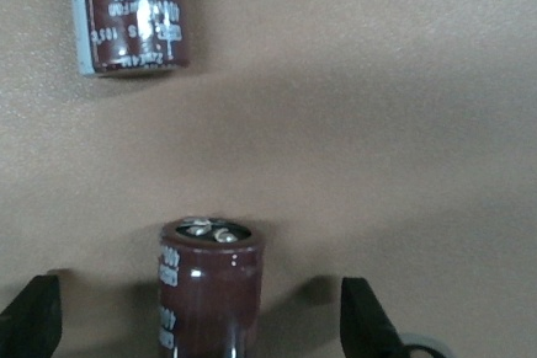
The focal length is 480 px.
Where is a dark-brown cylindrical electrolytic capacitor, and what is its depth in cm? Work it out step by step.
Location: (205, 341)
Edge pixels: (160, 314), (257, 315)
Size in the image = sqrt((257 - 160)**2 + (315 - 314)**2) = 97 px
Real size ~ 2.6 cm
Depth = focal length * real size / size in the image = 480 * 2.6 / 97 = 12.9 cm
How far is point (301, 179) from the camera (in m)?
0.15
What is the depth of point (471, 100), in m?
0.15
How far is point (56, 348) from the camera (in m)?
0.15
